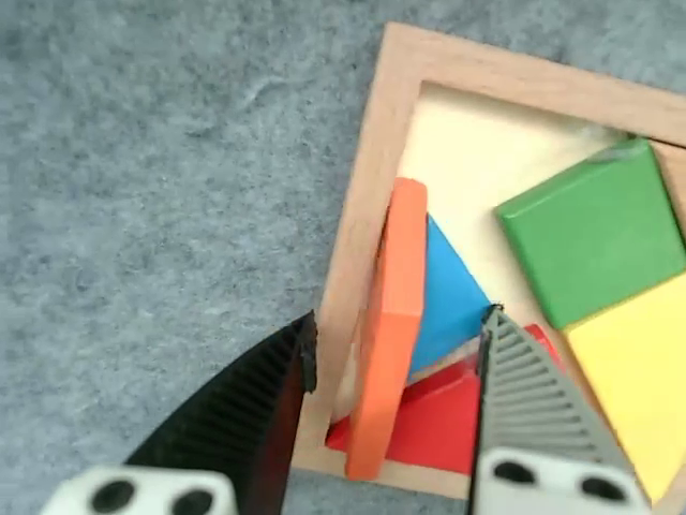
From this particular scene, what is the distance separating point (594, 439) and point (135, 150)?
0.381 ft

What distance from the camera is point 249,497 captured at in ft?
0.250

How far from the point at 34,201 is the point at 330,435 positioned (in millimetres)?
102

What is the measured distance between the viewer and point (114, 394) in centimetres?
14.6

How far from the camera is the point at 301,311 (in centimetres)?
13.5

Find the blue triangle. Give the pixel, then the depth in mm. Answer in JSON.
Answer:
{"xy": [445, 299], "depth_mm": 123}

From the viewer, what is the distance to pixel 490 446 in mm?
80

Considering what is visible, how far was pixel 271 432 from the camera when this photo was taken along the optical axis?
93 mm

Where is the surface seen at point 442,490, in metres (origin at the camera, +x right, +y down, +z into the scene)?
(0.030, 0.069, 0.145)

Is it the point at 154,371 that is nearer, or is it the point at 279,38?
the point at 279,38

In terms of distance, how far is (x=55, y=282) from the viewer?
0.436 feet

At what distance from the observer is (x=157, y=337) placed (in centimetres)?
13.9

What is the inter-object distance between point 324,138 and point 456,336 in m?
0.061

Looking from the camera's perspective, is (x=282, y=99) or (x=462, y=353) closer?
(x=282, y=99)

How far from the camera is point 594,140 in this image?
113 mm

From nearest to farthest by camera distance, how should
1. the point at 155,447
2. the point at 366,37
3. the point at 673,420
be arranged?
the point at 155,447, the point at 366,37, the point at 673,420

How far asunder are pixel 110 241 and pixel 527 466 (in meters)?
0.111

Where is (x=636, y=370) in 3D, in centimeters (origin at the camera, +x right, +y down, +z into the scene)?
(7.8, 3.0, 12.9)
